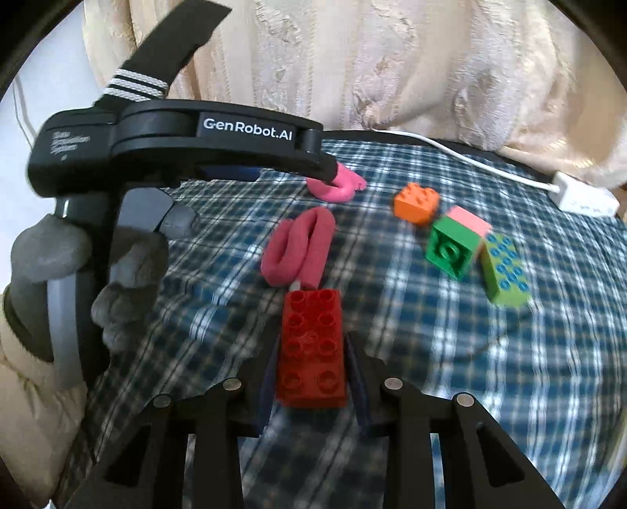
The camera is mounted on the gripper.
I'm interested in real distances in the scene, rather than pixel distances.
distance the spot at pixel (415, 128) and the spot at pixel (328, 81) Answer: around 15.6 cm
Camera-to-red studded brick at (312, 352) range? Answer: around 10.8 cm
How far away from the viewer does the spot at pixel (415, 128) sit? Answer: around 30.5 cm
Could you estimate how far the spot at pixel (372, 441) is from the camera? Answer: around 9.6 cm
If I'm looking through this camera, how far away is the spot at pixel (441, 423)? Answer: around 6.0 cm
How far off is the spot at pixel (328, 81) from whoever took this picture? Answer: around 28.6 cm
